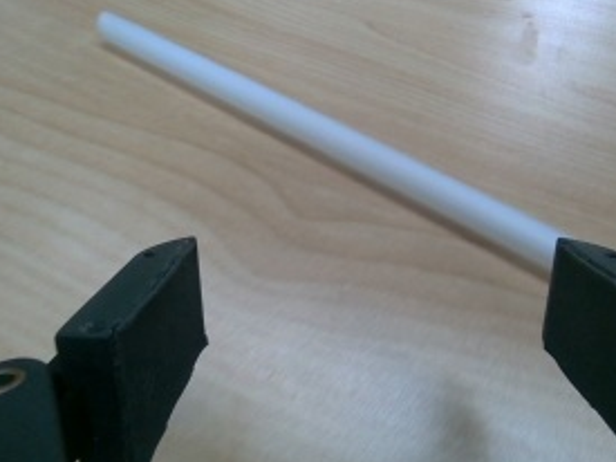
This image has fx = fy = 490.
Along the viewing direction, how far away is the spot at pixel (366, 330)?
~13.8 centimetres.
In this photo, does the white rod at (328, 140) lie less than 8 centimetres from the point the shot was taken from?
No.
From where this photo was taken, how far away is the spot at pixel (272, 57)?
~20.7 centimetres.
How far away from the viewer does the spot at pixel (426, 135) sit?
~18.1 centimetres.
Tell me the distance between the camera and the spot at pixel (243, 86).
~19.0 centimetres.
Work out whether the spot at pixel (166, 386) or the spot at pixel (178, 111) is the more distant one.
The spot at pixel (178, 111).
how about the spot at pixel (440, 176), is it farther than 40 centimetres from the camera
No.
